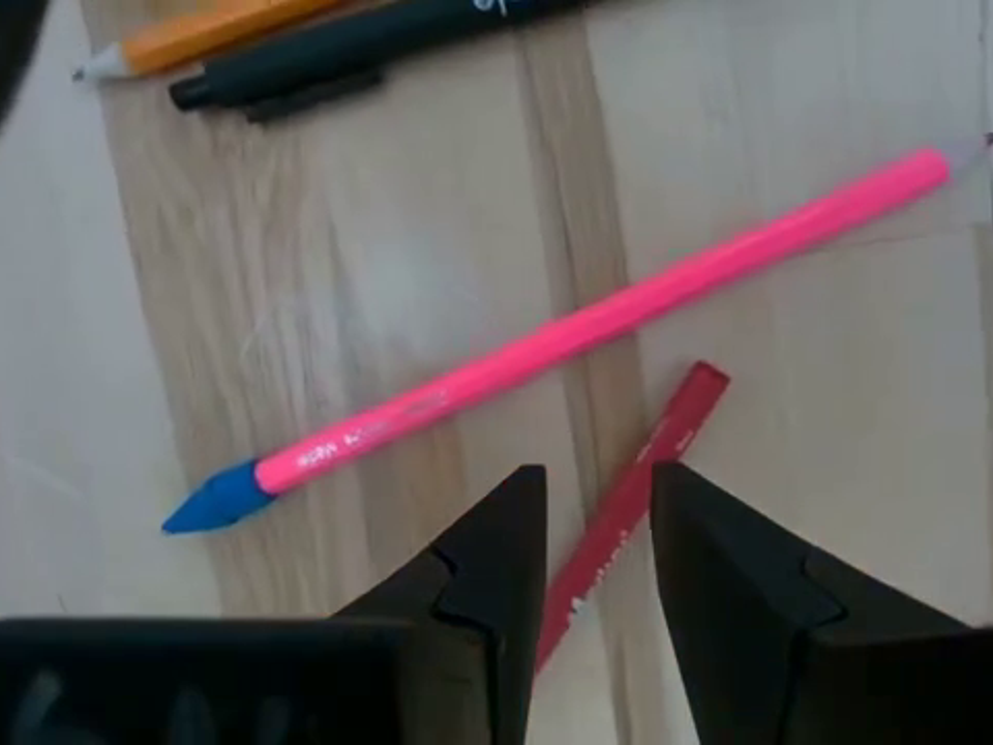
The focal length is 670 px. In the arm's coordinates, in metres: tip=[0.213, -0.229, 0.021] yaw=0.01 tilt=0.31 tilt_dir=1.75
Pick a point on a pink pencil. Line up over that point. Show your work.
Pink pencil: at (578, 334)
Going straight down, the gripper lands at: (596, 462)
Gap right in the picture ~ -0.004 m
Gap up in the picture ~ 0.027 m
Picture right, in the arm's axes = (cos(yaw), sin(yaw)) = (cos(0.01), sin(0.01)) = (1.000, 0.010)
Picture up, in the arm's axes = (-sin(yaw), cos(yaw)) = (-0.010, 1.000)
Move = gap right * picture right + gap up * picture up = -0.004 * (1.000, 0.010) + 0.027 * (-0.010, 1.000) = (-0.004, 0.027) m
Target = tip + move = (0.213, -0.229) + (-0.004, 0.027) = (0.209, -0.202) m
Length of the move = sqrt((-0.004)**2 + 0.027**2) = 0.027 m
Lined up before the move (within 0.02 m)? 0.027 >= 0.02, so no
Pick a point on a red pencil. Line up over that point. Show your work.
Red pencil: at (679, 423)
Going straight down, the gripper lands at: (596, 462)
Gap right in the picture ~ 0.017 m
Gap up in the picture ~ 0.009 m
Picture right, in the arm's axes = (cos(yaw), sin(yaw)) = (cos(0.01), sin(0.01)) = (1.000, 0.010)
Picture up, in the arm's axes = (-sin(yaw), cos(yaw)) = (-0.010, 1.000)
Move = gap right * picture right + gap up * picture up = 0.017 * (1.000, 0.010) + 0.009 * (-0.010, 1.000) = (0.017, 0.009) m
Target = tip + move = (0.213, -0.229) + (0.017, 0.009) = (0.230, -0.220) m
Length of the move = sqrt(0.017**2 + 0.009**2) = 0.019 m
Lined up before the move (within 0.02 m)? 0.019 < 0.02, so yes
